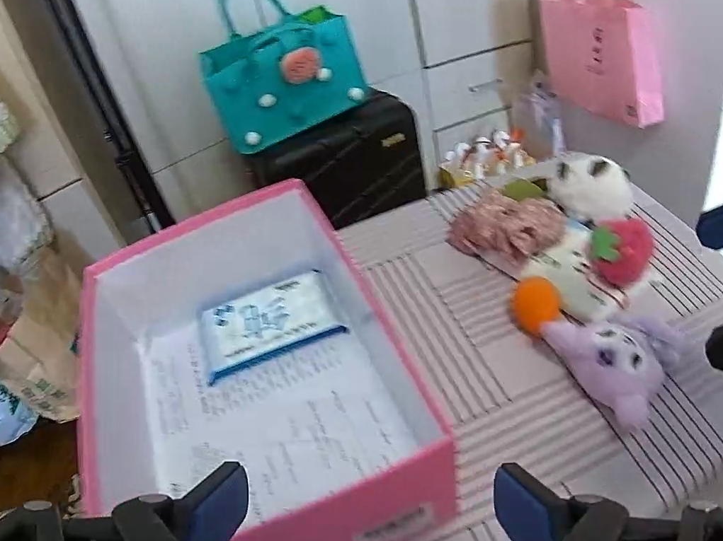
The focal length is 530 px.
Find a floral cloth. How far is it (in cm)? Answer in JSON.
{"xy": [504, 228], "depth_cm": 43.2}
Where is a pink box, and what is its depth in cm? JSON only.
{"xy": [406, 479], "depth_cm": 25.7}
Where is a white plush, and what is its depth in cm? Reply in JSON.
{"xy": [590, 178], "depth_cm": 44.5}
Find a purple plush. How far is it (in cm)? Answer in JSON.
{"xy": [617, 358], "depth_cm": 34.7}
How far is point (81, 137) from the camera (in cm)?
110.5
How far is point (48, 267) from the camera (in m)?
1.043
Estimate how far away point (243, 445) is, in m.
0.397
